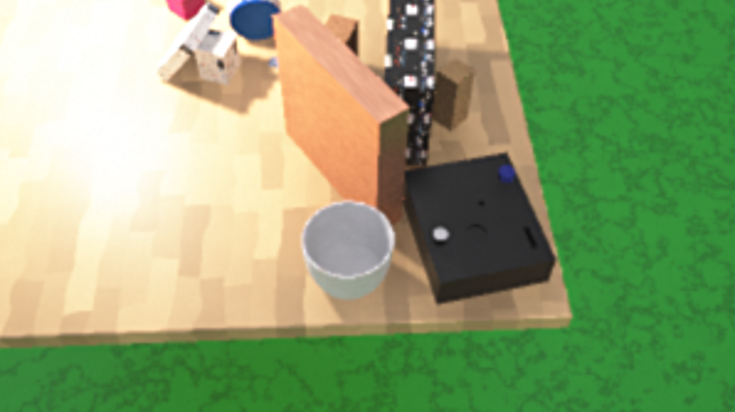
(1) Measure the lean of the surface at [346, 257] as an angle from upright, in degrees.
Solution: approx. 89°
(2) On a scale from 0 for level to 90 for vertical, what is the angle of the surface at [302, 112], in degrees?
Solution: approx. 90°
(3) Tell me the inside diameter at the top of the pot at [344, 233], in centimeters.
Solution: approx. 10.4 cm
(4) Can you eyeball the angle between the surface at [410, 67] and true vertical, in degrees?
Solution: approx. 90°
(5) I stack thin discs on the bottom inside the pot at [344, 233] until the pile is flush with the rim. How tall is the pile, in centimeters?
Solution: approx. 7.1 cm
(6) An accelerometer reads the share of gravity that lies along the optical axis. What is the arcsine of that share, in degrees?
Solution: approx. 54°
